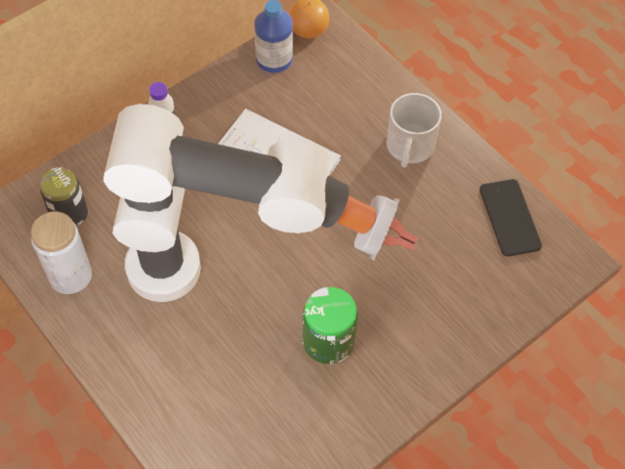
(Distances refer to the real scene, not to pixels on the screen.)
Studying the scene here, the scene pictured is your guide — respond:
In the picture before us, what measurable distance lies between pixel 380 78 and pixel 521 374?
0.882 metres

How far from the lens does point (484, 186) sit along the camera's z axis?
1785 millimetres

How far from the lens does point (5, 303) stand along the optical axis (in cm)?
237.4

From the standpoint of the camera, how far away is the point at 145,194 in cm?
140.2

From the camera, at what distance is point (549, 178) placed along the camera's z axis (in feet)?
8.858

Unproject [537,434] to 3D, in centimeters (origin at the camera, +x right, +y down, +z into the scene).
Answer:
(51.7, 45.9, 234.0)

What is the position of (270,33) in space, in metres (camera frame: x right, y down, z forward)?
(-0.075, -0.360, 1.828)

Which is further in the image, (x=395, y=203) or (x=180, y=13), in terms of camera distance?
(x=180, y=13)

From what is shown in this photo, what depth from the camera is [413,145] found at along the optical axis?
69.64 inches

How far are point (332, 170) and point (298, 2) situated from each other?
34.9cm

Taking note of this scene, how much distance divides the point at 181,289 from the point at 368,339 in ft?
1.029

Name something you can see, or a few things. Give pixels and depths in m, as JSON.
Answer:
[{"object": "mug", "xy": [415, 120], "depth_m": 1.848}]

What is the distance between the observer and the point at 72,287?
165.1 centimetres

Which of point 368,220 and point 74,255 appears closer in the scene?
point 368,220

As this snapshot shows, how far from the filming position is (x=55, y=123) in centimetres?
203.5

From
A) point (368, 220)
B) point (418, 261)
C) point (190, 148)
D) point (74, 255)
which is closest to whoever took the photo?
point (190, 148)

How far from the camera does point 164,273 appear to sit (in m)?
1.635

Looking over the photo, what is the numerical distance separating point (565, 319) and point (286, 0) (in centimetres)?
124.7
